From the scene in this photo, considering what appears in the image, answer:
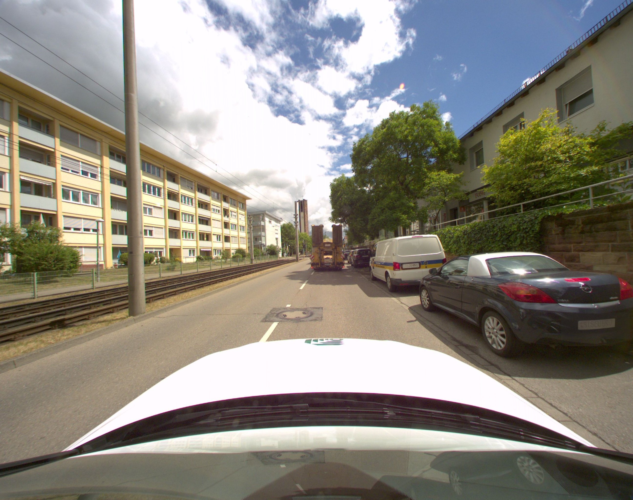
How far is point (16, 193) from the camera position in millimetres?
17579

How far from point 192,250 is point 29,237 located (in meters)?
21.5

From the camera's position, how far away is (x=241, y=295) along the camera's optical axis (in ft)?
28.1

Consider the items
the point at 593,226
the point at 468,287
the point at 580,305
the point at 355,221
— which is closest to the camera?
the point at 580,305

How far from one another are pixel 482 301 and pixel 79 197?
31420mm

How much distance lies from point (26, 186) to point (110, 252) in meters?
7.89

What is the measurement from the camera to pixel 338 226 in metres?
17.4

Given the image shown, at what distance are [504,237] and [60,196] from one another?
30713 millimetres

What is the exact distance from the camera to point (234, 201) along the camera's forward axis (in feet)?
166

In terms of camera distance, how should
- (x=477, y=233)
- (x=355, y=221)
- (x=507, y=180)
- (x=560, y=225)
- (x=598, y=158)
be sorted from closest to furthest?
(x=560, y=225)
(x=598, y=158)
(x=507, y=180)
(x=477, y=233)
(x=355, y=221)

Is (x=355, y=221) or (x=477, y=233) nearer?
(x=477, y=233)

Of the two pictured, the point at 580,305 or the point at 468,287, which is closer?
the point at 580,305

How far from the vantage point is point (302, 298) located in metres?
7.71

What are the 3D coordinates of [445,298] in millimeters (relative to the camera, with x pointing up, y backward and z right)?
(-986, -4721, 2486)

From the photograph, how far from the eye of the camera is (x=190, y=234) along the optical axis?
120 feet

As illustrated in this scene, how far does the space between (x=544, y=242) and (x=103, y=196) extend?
33036 millimetres

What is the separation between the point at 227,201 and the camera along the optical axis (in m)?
47.7

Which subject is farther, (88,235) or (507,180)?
(88,235)

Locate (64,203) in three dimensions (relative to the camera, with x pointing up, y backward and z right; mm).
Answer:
(3901, -20666, -22413)

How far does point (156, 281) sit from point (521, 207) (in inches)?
791

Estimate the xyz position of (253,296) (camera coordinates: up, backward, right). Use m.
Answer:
(-1.67, -8.48, -2.41)

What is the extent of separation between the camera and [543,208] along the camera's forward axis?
17.4 feet

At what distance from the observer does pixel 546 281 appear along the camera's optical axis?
2987mm
